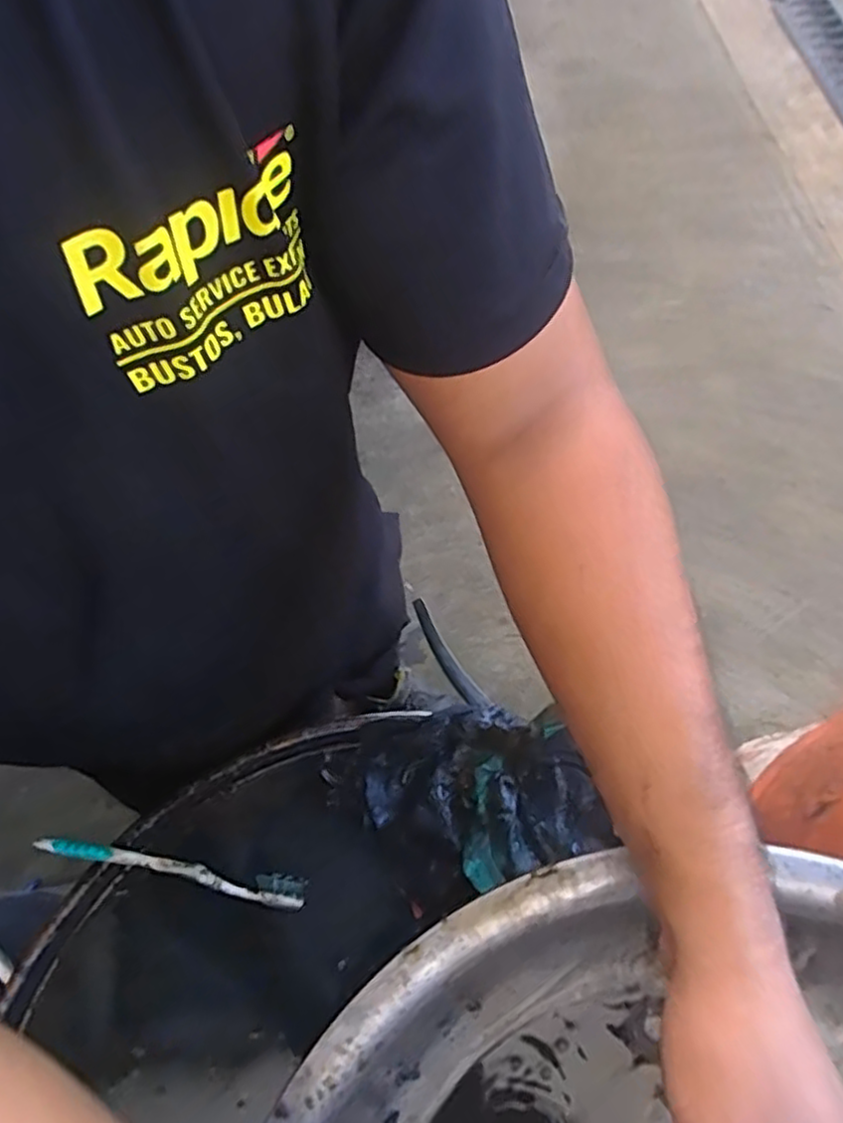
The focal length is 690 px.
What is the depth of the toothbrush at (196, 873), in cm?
46.4
